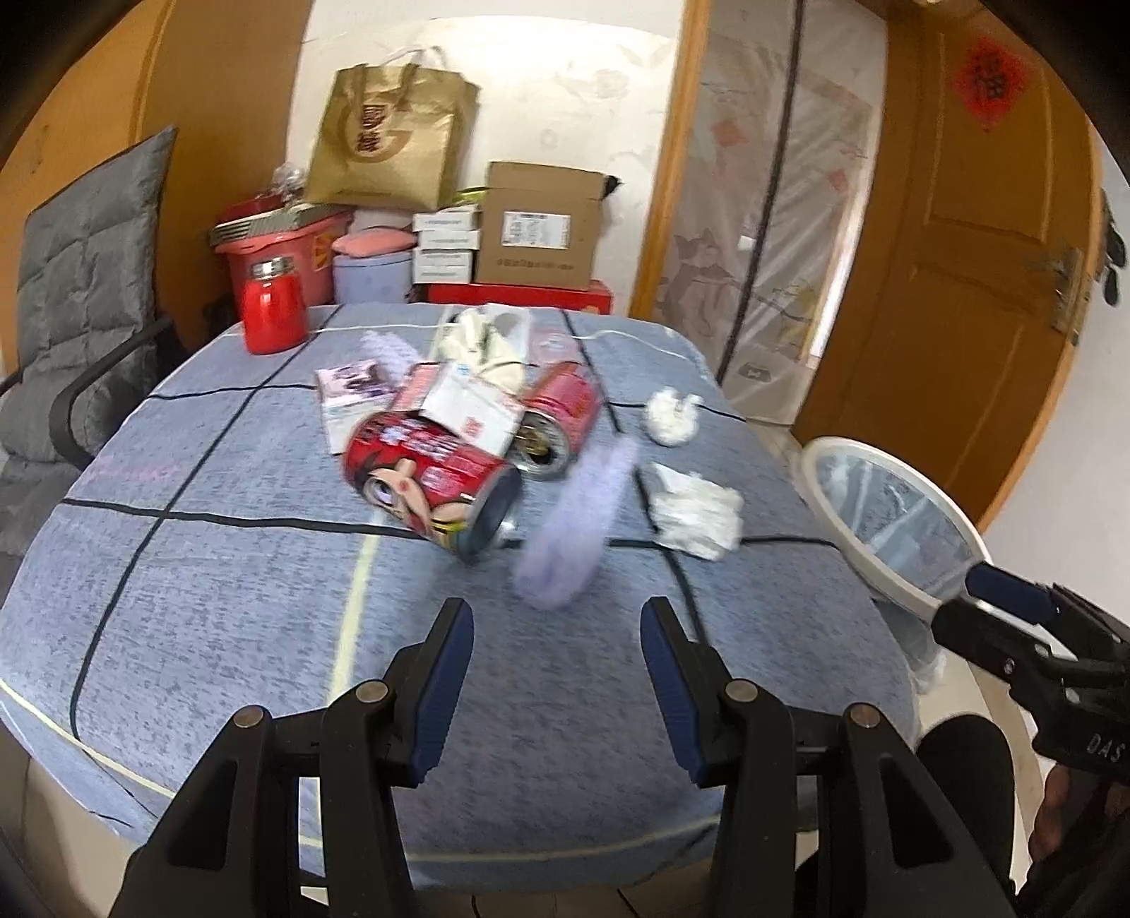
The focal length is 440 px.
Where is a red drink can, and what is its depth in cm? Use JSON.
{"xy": [457, 495], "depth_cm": 18.4}
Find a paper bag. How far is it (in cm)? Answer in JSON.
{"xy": [366, 164], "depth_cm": 58.3}
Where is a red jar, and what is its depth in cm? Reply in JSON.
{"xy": [272, 311], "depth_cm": 36.3}
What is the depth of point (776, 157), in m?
0.948
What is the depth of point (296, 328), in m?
0.396
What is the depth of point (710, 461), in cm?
31.1
